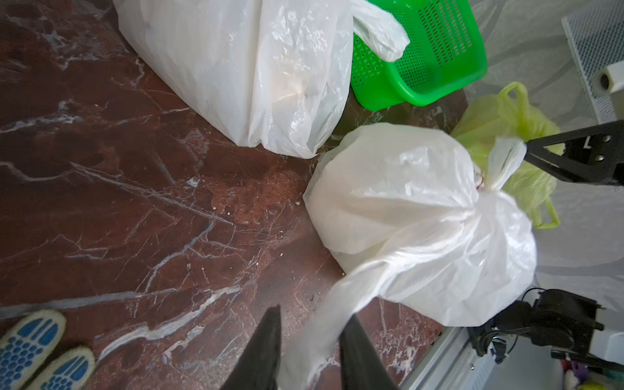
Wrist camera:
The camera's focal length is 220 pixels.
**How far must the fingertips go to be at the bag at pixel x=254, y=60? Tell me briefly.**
My estimate: 7.6 in.

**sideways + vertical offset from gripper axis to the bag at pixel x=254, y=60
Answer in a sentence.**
You'd move 1.9 in left and 3.9 in up.

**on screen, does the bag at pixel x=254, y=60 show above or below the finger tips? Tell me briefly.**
In the image, the bag at pixel x=254, y=60 is above the finger tips.

